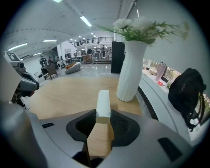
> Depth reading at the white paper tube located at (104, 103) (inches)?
4.8 inches
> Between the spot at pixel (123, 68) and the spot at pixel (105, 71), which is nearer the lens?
the spot at pixel (123, 68)
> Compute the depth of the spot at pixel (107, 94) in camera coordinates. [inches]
5.5 inches
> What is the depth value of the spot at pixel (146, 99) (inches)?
24.9 inches
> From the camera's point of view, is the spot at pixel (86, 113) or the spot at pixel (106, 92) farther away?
the spot at pixel (106, 92)
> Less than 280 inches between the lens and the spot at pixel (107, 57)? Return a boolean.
true
